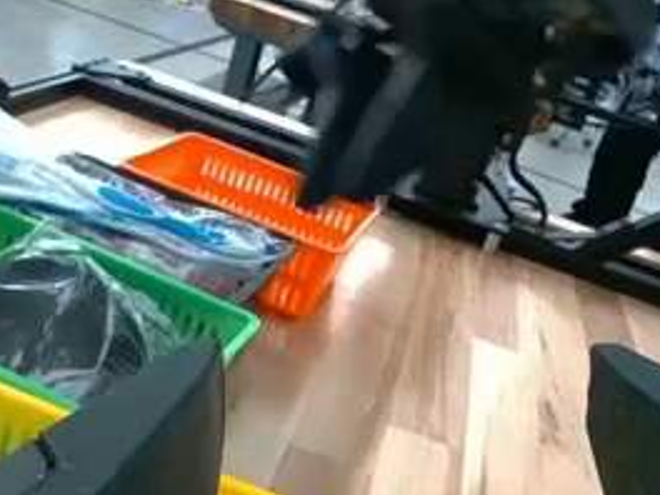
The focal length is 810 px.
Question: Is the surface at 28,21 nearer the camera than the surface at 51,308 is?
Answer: No

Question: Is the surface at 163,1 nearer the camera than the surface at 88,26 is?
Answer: No

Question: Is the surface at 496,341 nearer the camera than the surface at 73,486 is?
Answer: No

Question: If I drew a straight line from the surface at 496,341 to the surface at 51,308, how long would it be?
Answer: About 340 mm

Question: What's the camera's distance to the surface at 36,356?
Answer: About 336 mm

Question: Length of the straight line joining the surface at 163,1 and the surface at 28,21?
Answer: About 1232 mm

